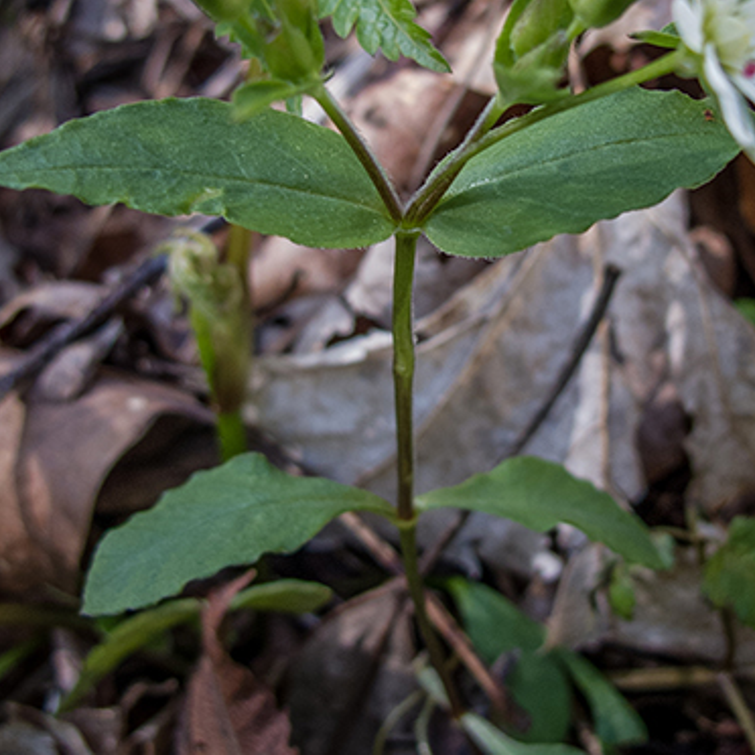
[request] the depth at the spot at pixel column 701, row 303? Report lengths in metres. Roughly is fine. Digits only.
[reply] 0.27
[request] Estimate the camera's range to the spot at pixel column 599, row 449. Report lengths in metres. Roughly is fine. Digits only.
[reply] 0.26
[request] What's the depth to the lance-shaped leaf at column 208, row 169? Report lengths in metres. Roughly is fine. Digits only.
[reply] 0.17
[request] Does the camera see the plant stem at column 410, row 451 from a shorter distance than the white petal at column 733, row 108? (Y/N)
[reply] N
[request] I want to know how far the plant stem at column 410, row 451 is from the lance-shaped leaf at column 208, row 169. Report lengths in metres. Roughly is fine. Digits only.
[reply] 0.06
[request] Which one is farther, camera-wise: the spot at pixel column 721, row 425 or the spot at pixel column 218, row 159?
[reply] spot at pixel column 721, row 425
